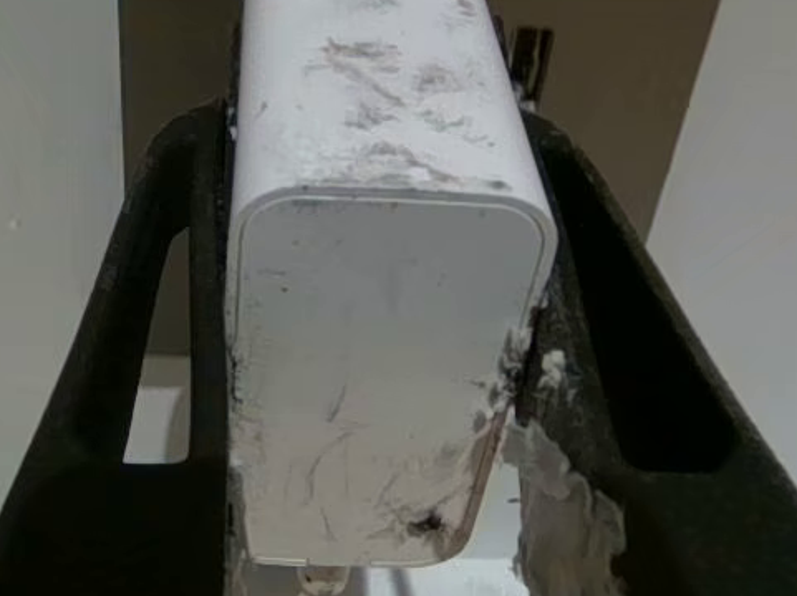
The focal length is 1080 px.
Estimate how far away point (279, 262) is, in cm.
10.1
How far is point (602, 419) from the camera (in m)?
0.09
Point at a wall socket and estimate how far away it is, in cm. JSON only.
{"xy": [632, 9], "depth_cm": 15.9}
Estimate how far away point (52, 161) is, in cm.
17.9
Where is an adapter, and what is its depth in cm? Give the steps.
Location: (383, 275)
Opposite edges: (227, 255), (551, 271)
Size in pixels = √((551 - 227)² + (271 - 255)²) = 324 px
Physical size ≈ 3.1 cm
Distance = focal length × physical size / size in pixels = 1080 × 3.1 / 324 = 10.3 cm
